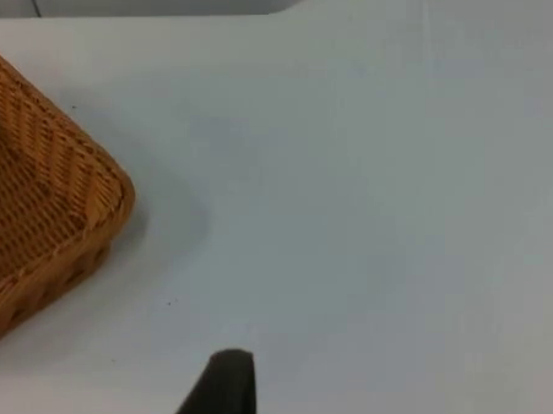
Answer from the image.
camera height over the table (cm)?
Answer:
about 44.1 centimeters
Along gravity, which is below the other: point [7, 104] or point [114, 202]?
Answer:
point [7, 104]
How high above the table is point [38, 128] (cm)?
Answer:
about 4.8 centimeters
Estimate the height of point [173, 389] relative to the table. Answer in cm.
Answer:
about 0.0 centimeters
